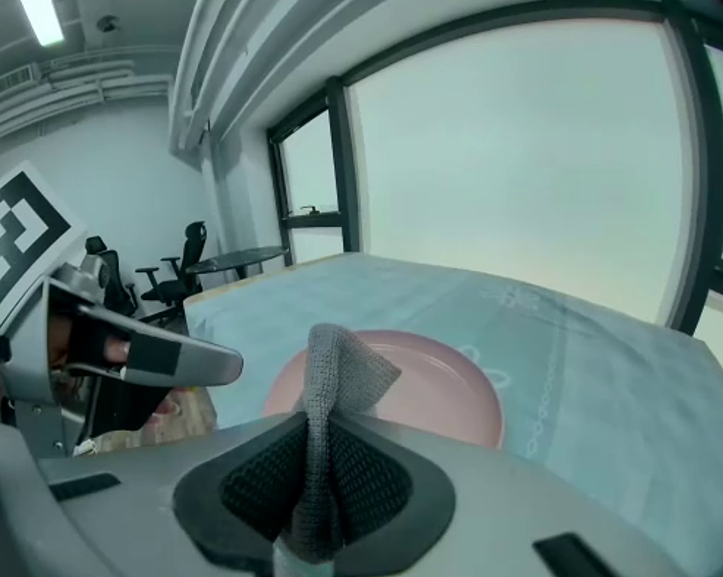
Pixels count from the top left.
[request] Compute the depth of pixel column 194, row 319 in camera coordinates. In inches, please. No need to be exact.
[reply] Approximately 18 inches
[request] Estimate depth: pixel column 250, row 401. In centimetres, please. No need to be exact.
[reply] Approximately 24 centimetres
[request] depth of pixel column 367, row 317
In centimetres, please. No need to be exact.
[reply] Approximately 45 centimetres
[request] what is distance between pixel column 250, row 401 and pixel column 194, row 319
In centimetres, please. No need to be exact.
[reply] Approximately 36 centimetres
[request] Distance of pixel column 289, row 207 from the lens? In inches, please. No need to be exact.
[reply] Approximately 75 inches
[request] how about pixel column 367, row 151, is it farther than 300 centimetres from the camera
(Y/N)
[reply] N
